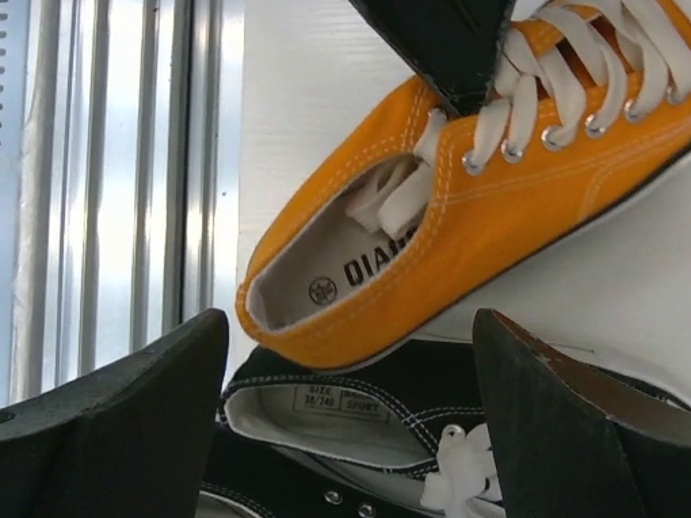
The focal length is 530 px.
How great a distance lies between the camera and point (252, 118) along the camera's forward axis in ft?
1.003

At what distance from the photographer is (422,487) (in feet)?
0.832

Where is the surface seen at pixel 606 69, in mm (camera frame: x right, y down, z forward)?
(90, -66, 179)

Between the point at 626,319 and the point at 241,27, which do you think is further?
the point at 241,27

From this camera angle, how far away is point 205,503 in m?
0.235

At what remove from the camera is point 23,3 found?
0.317m

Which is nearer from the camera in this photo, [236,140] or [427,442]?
[427,442]

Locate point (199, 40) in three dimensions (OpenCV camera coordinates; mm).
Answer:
(-86, -130, 314)

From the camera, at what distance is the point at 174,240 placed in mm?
310

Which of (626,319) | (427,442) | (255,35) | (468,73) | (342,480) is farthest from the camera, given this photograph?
(255,35)

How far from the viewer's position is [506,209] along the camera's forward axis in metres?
0.184

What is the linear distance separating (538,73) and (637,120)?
1.53 inches

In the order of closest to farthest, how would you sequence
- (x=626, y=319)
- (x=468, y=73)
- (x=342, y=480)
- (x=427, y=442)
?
(x=468, y=73) < (x=427, y=442) < (x=342, y=480) < (x=626, y=319)

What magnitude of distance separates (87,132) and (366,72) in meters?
0.166

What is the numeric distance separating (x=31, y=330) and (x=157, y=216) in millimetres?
97

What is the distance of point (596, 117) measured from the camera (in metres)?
0.180

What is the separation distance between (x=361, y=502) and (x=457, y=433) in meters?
0.069

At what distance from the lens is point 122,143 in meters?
0.310

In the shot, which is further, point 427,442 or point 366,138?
point 427,442

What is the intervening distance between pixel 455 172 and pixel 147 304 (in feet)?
0.672

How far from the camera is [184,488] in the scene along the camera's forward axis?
0.114m

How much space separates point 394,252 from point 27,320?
234mm

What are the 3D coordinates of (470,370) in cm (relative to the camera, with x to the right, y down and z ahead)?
(5.9, 5.2, 24.8)
